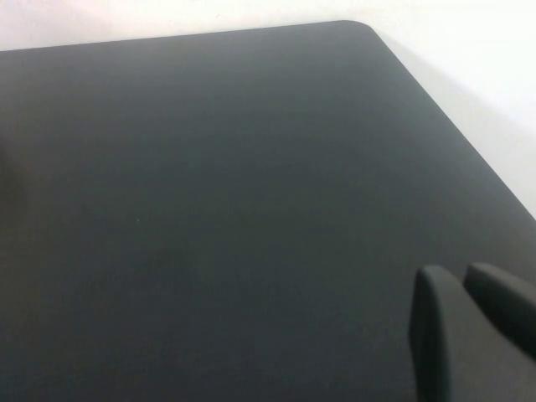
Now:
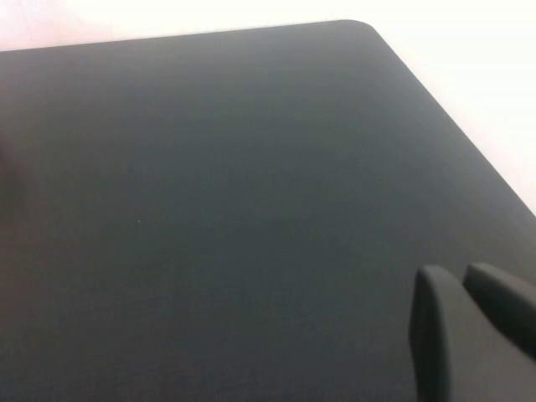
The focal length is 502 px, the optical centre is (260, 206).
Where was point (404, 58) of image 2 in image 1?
[404, 59]
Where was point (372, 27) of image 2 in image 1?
[371, 28]
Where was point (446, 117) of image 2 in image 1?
[445, 118]
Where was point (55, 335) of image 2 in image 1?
[52, 333]
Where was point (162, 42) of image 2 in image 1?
[162, 42]
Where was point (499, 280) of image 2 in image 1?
on the gripper
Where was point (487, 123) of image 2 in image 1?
[486, 124]
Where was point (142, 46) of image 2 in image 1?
[141, 46]
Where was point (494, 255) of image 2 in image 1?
[493, 256]
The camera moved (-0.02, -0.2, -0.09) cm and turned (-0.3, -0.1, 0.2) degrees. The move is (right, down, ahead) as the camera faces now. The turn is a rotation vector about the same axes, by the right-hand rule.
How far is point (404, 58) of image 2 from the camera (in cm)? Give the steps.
Same point in image 1: (404, 59)
Lens distortion: small
Without the rotation = (404, 59) rotated by (0.3, 0.1, -0.2) degrees = (405, 56)
Disparity in y = 56 - 58 = -2 px, too small to triangulate
Estimated depth ≈ 58.4 cm
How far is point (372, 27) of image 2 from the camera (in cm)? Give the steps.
Same point in image 1: (371, 28)
Lens distortion: small
Without the rotation = (371, 28) rotated by (0.3, 0.1, -0.2) degrees = (372, 25)
Disparity in y = 25 - 27 = -2 px, too small to triangulate
Estimated depth ≈ 60.6 cm
